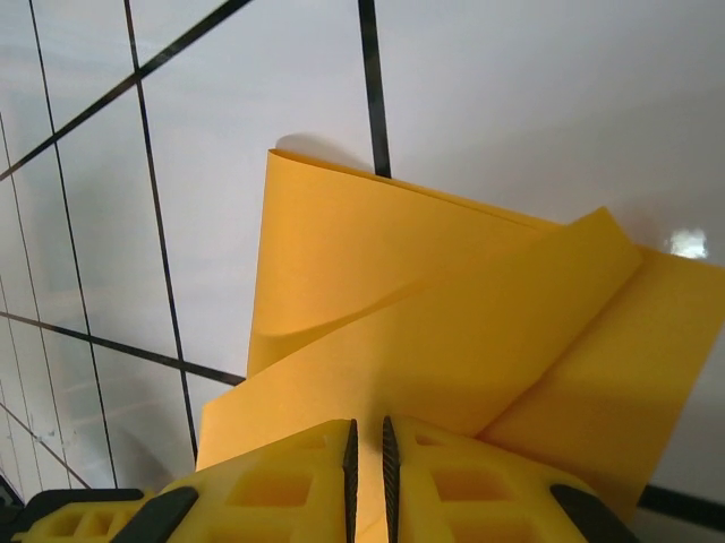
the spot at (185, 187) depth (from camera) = 13.8 cm.
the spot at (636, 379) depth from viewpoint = 6.2 cm.
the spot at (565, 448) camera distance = 7.0 cm.
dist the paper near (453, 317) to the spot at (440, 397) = 1.6 cm.
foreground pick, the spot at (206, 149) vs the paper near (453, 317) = The paper near (453, 317).
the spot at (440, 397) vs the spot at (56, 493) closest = The spot at (440, 397).
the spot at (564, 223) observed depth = 6.6 cm.
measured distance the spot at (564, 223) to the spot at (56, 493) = 20.1 cm.
